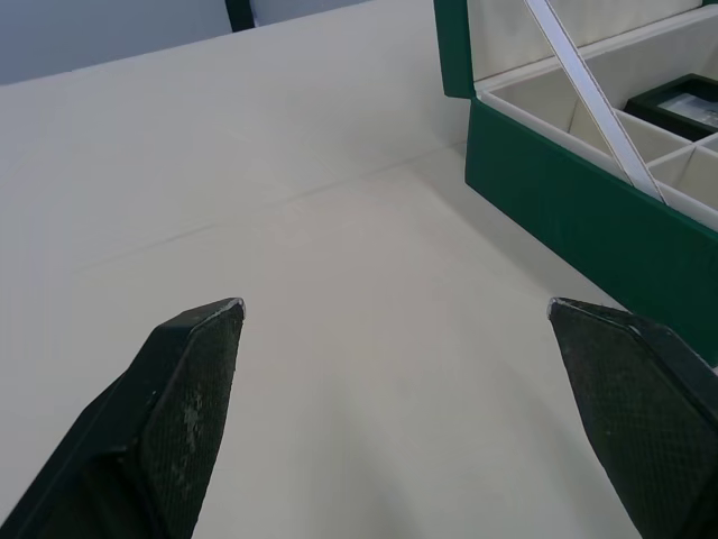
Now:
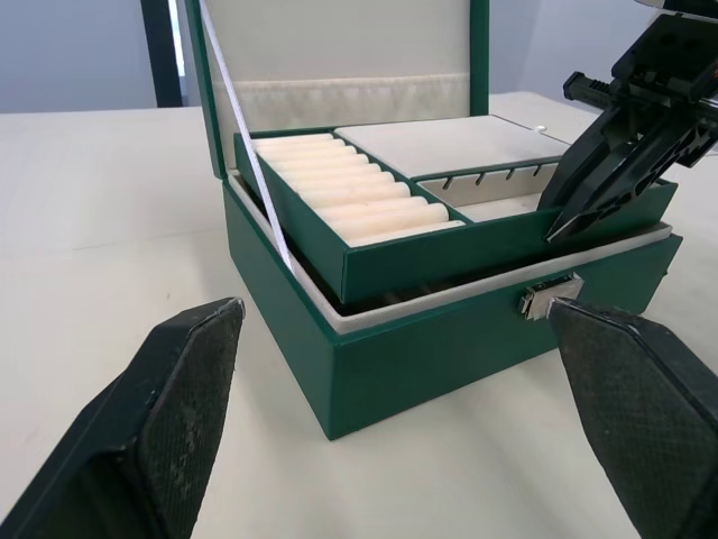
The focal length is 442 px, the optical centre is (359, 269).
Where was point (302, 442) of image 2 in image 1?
hidden
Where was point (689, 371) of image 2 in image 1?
on the gripper
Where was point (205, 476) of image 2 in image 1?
on the gripper
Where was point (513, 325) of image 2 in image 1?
out of view
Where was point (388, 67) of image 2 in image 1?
out of view
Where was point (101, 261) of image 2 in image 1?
[333, 202]
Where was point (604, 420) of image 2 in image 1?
on the gripper
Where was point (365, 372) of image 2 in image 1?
out of view
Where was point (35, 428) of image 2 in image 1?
[398, 380]
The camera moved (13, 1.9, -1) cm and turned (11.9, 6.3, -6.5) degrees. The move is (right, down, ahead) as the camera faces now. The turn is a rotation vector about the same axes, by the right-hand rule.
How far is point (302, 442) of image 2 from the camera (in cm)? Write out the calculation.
Same point in image 1: hidden, so can't triangulate
Depth by eye ≈ 18.9 cm
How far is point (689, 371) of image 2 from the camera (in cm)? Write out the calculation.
Same point in image 1: it moves with the camera, so can't triangulate
Depth by eye ≈ 6.4 cm
